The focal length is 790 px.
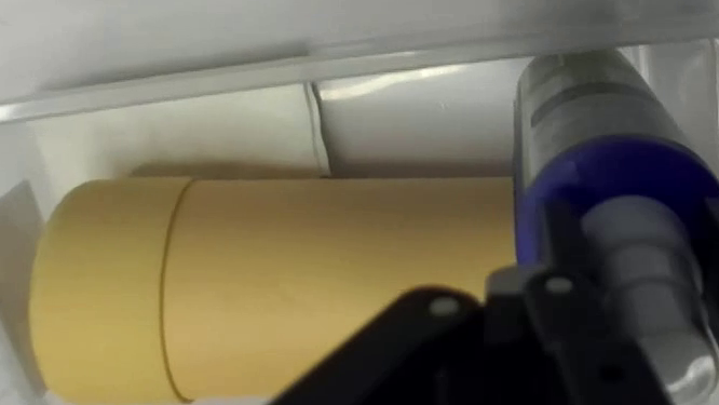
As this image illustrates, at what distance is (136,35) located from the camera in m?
0.364

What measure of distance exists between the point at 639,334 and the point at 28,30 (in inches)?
12.50

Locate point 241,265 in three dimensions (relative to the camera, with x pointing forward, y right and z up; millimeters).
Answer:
(309, -43, -23)

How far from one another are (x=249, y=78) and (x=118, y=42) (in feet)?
0.209

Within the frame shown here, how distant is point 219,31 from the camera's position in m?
0.360

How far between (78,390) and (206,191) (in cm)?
8.9

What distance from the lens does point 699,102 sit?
33.8 cm

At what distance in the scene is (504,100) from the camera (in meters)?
0.353

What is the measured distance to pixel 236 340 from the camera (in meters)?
0.310

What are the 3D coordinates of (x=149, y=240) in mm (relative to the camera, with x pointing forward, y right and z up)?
(315, -77, -14)

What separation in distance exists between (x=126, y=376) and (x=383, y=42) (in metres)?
0.170

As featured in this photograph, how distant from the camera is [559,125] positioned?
186 mm

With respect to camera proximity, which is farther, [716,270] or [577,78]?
[577,78]

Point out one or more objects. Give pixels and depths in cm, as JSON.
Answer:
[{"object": "blue bottle", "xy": [620, 175], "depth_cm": 16.1}, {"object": "yellow cylinder", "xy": [311, 285], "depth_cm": 30.7}]

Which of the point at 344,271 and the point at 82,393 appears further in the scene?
the point at 82,393

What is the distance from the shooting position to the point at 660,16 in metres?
0.334

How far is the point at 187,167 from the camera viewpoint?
1.234 feet
